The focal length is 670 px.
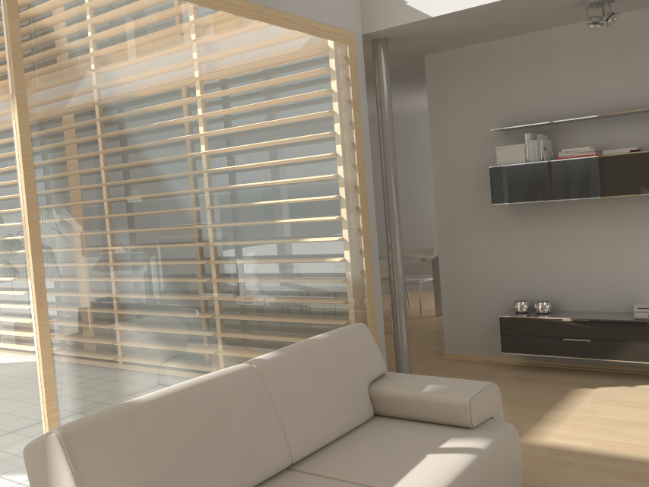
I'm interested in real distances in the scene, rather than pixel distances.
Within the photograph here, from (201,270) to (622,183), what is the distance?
3074mm

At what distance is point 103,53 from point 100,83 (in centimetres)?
15

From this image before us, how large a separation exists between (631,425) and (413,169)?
6693 millimetres

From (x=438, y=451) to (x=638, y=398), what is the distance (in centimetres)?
243

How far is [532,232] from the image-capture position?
5.51m

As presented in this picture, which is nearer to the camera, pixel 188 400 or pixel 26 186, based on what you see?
pixel 188 400

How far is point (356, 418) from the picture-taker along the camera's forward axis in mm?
3086

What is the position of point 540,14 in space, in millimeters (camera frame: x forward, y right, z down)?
(4796, 1549, -1644)

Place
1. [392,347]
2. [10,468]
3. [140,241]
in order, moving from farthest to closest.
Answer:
1. [392,347]
2. [140,241]
3. [10,468]

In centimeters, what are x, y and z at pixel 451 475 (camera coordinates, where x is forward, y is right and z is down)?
(254, 48, 87)

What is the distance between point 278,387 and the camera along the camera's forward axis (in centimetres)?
279

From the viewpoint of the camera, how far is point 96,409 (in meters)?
3.07

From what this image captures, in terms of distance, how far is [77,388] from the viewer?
300 cm

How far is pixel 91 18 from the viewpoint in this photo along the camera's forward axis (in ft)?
10.2

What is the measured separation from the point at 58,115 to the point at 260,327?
1677 mm

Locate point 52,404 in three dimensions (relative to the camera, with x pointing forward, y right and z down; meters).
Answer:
(2.90, -1.16, 0.69)

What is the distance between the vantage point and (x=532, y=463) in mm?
3614

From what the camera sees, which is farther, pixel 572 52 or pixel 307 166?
pixel 572 52

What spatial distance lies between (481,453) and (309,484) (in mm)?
721

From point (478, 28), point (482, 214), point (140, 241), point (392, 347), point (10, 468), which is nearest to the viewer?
point (10, 468)

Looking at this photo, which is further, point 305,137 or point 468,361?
point 468,361

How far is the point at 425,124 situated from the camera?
399 inches

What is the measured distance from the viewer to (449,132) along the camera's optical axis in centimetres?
584
